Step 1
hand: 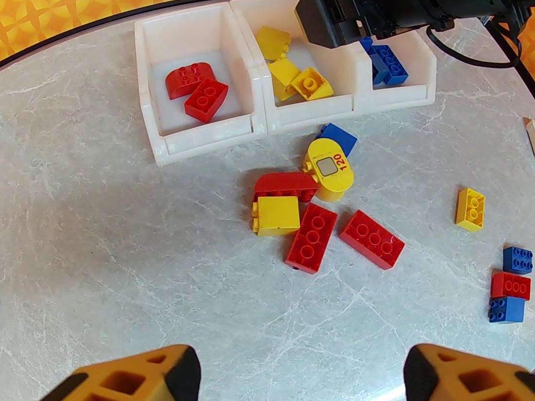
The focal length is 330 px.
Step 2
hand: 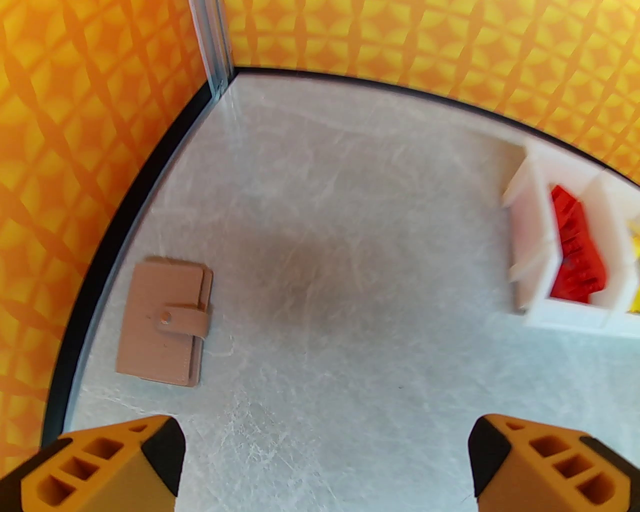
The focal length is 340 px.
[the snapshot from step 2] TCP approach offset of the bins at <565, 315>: 11.7 centimeters.
